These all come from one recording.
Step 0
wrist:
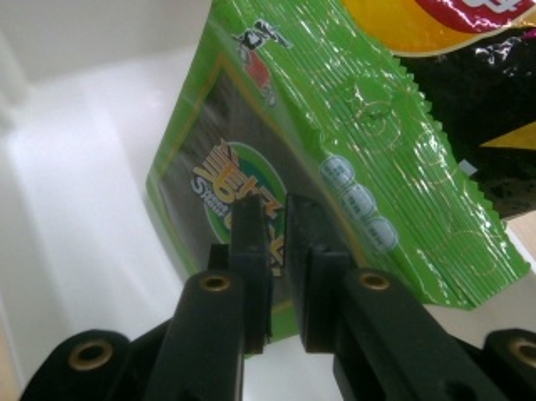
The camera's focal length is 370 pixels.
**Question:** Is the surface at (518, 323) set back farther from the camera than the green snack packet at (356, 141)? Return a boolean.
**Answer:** true

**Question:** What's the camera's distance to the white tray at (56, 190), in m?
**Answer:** roughly 0.201m

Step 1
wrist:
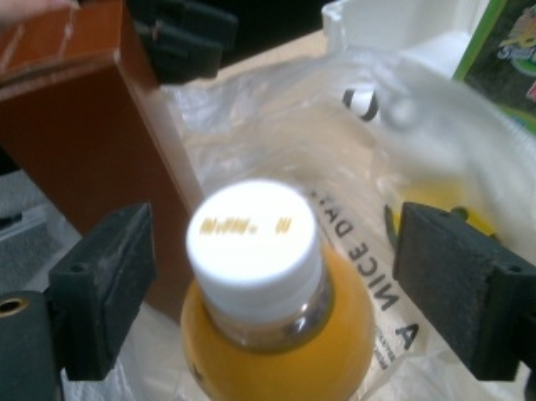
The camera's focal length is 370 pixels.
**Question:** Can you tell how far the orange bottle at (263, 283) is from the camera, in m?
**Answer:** roughly 0.072m

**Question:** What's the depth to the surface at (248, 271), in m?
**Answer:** roughly 0.073m

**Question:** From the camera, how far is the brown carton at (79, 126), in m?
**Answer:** roughly 0.116m

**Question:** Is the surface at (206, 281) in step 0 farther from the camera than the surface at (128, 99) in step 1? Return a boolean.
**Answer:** false

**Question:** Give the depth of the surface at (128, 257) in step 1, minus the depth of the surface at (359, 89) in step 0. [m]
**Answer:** -0.024m

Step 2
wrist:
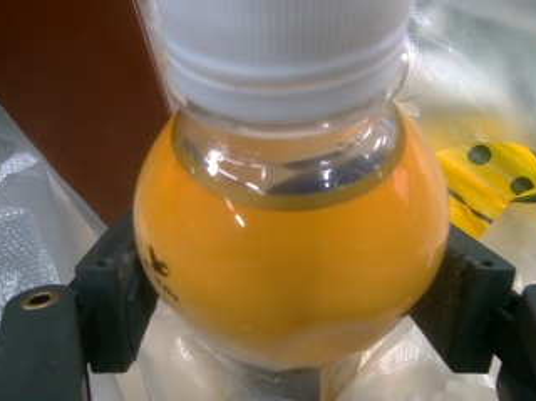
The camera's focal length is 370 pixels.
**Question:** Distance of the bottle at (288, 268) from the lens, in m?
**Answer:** roughly 0.060m

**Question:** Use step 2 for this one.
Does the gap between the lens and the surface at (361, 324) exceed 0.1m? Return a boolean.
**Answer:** false

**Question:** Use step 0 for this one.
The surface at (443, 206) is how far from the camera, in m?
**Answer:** roughly 0.095m

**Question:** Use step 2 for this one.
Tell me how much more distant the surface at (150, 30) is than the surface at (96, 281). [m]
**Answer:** roughly 0.031m

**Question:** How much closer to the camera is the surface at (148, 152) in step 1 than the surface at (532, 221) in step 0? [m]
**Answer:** 0.150m

